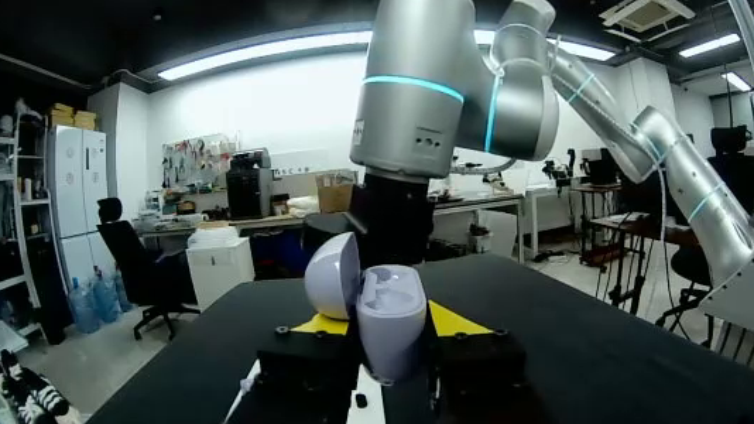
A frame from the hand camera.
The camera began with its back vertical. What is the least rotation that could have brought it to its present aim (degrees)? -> 6
